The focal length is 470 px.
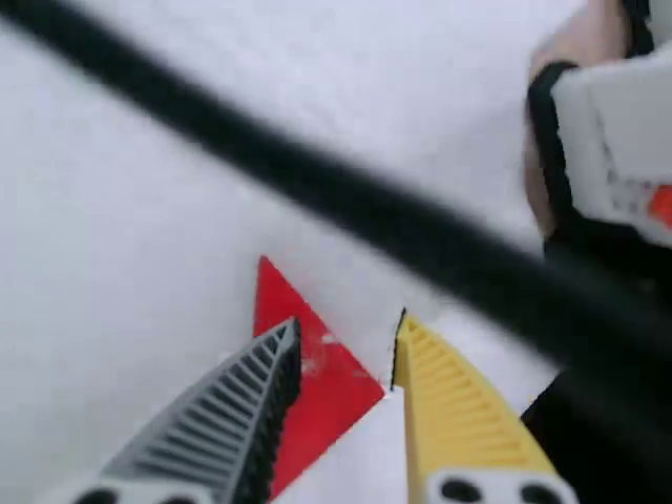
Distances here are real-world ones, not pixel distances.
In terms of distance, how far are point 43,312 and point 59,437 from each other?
0.04m

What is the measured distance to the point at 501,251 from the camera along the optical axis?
182mm

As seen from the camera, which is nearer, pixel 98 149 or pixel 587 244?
pixel 98 149

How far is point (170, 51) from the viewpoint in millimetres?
137

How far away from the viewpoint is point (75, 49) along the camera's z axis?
5.15 inches

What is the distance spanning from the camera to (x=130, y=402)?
15.8 centimetres

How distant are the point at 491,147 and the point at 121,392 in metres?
0.15

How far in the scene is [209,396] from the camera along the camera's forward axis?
95 mm

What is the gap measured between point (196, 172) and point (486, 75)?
0.340 feet

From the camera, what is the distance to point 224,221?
15.2 cm

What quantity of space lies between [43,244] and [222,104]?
67 mm

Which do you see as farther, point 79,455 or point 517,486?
point 79,455

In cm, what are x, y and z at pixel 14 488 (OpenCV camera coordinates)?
(-10.5, 7.7, 15.3)

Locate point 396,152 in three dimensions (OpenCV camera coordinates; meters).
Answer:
(0.021, -0.034, 0.162)

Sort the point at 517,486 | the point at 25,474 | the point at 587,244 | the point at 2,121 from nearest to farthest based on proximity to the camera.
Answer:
the point at 517,486
the point at 2,121
the point at 25,474
the point at 587,244

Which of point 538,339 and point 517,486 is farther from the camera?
point 538,339

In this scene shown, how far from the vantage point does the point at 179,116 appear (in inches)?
5.58

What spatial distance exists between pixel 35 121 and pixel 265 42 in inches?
2.71

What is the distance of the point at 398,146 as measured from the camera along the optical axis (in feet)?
0.53

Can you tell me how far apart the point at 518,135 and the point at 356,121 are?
6.2 cm

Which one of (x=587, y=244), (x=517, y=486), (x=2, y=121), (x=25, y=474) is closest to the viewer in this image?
(x=517, y=486)

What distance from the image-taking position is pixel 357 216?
0.16m

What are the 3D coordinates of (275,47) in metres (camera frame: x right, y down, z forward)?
(-0.018, -0.062, 0.144)
